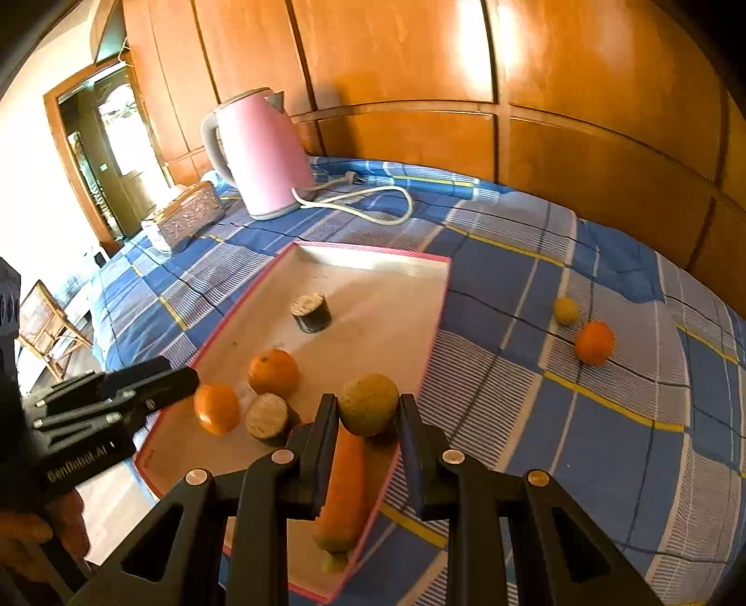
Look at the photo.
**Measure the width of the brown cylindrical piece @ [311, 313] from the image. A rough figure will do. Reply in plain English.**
The brown cylindrical piece @ [311, 313] is roughly 0.03 m across.

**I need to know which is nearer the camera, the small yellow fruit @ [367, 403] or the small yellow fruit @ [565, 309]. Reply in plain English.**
Comparing the small yellow fruit @ [367, 403] with the small yellow fruit @ [565, 309], the nearer to the camera is the small yellow fruit @ [367, 403].

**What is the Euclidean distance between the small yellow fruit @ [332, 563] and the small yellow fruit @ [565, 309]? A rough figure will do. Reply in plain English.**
Taking depth into account, the small yellow fruit @ [332, 563] and the small yellow fruit @ [565, 309] are 0.28 m apart.

